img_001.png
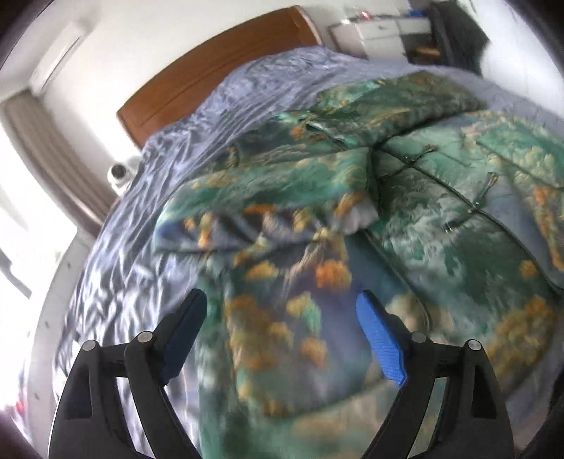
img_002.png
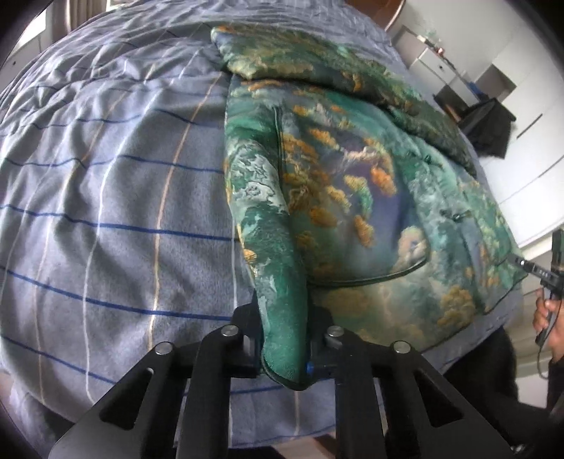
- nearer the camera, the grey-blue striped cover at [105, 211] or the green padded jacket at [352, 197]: The grey-blue striped cover
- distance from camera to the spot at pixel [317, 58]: 229 mm
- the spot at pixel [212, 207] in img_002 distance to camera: 132 mm
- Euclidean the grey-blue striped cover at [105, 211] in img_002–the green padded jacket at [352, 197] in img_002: 167 mm
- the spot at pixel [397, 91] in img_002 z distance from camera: 288 mm
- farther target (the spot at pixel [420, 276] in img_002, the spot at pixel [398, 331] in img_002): The spot at pixel [420, 276] in img_002
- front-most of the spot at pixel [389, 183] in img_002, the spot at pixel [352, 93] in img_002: The spot at pixel [389, 183] in img_002
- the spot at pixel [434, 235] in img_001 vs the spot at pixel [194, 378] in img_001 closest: The spot at pixel [434, 235] in img_001
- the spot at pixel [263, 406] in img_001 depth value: 103 mm
